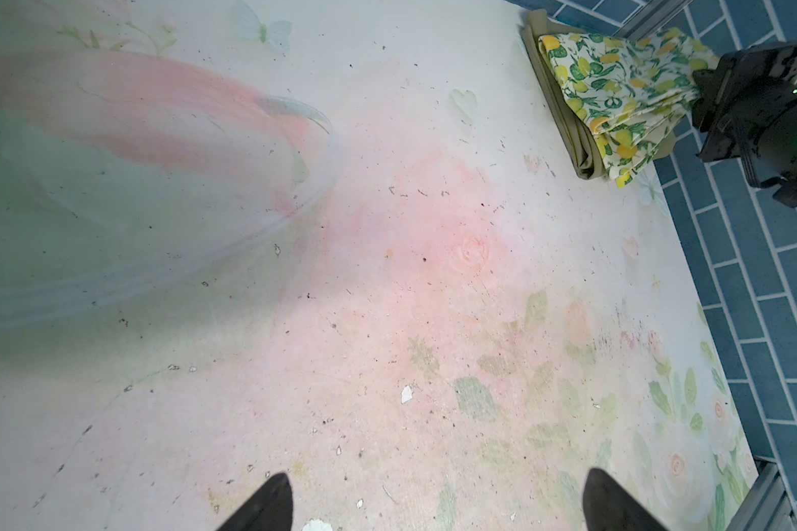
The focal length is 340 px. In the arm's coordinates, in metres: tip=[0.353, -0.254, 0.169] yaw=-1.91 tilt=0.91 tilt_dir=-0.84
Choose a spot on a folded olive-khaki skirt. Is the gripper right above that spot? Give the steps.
Folded olive-khaki skirt: pixel (567, 113)
Where the gripper would land: (313, 421)
Offset right in the image ≈ 0.270 m
Offset up in the image ≈ 0.329 m
Image right, in the arm's axes = (cos(yaw), sin(yaw)) = (cos(-1.91), sin(-1.91)) = (-0.333, -0.943)
Image up, in the arm's axes = (-sin(yaw), cos(yaw)) = (0.943, -0.333)
Move = offset right * image right + offset up * image up = 0.270 * (-0.333, -0.943) + 0.329 * (0.943, -0.333) = (0.220, -0.364) m
Target = tip + move = (0.353, -0.254) + (0.220, -0.364) = (0.573, -0.618) m
Distance to move = sqrt(0.220^2 + (-0.364)^2) = 0.425 m
Lined up (within 0.02 m)? 0.425 >= 0.02, so no
